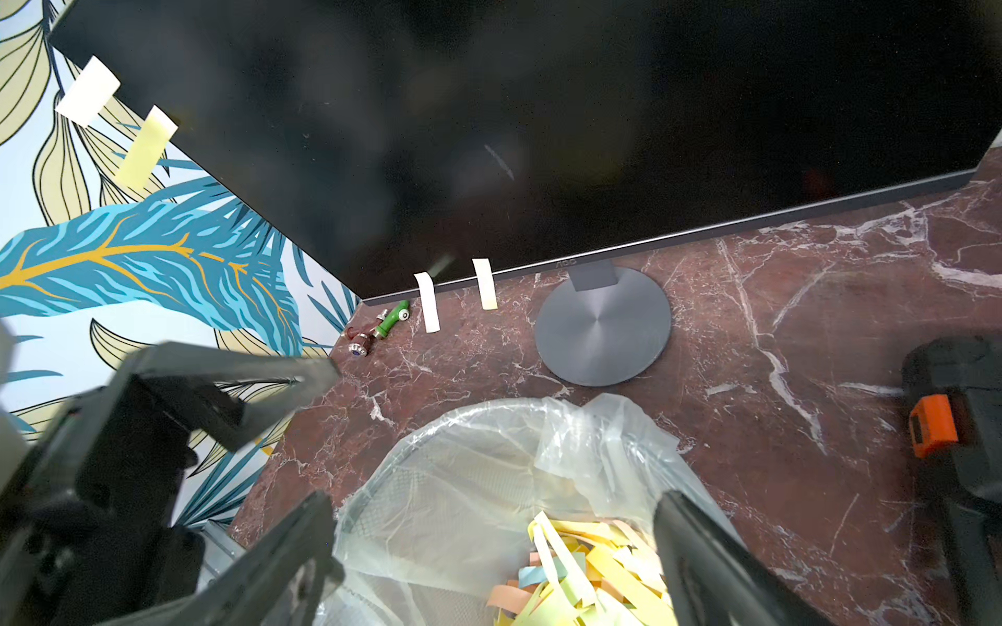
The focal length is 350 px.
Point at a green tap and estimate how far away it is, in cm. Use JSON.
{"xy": [381, 331], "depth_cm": 73.9}
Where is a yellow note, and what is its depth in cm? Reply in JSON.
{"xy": [158, 129], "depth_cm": 31.3}
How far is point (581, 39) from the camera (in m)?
0.224
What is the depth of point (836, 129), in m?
0.246
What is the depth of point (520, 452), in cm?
24.0
